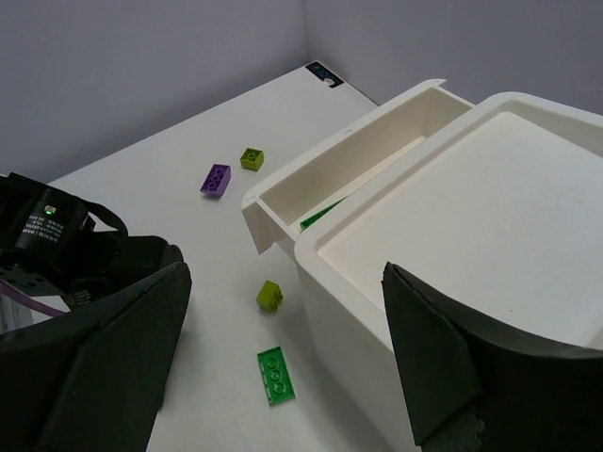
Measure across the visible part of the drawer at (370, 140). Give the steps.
Physical span ≈ 26.9 cm
Endpoints: (253, 241), (440, 80)
Apparent span = √((440 - 253)² + (241 - 80)²) = 247 px
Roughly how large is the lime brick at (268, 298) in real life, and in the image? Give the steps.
Physical span ≈ 4.2 cm
Endpoints: (263, 311), (276, 284)
Apparent span = √((276 - 263)² + (311 - 284)²) = 30 px
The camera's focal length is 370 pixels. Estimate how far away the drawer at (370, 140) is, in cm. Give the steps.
Depth = focal length · physical span / apparent span = 370 · 26.9 / 247 = 40.3 cm
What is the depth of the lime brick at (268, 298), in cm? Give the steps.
Depth = focal length · physical span / apparent span = 370 · 4.2 / 30 = 51.8 cm
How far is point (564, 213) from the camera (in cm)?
27.4
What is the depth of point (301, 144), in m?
0.697
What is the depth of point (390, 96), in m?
0.692
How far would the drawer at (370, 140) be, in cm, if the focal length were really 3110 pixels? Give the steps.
Depth = focal length · physical span / apparent span = 3110 · 26.9 / 247 = 338.7 cm
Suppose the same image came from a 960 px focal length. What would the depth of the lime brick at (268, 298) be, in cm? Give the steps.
Depth = focal length · physical span / apparent span = 960 · 4.2 / 30 = 134.4 cm
